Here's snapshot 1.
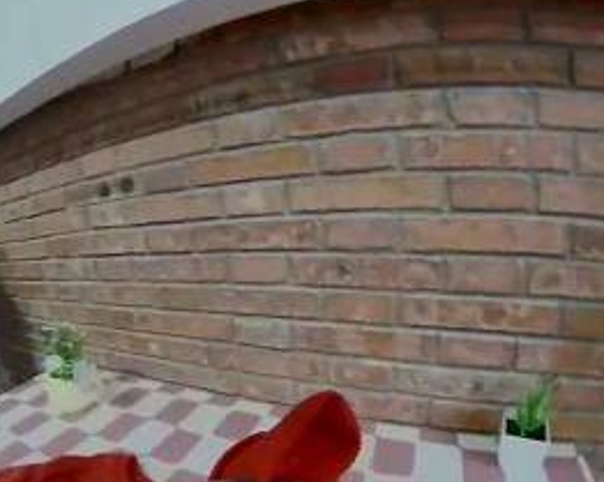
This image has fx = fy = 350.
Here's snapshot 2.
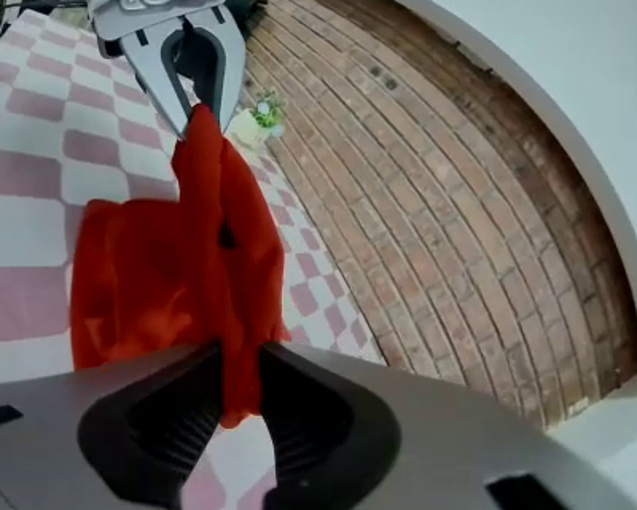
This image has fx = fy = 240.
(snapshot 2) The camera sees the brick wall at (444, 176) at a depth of 61.3 centimetres.
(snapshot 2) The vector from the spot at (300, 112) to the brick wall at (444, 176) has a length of 50.5 centimetres.
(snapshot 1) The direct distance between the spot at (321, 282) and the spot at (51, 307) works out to 78.3 centimetres.
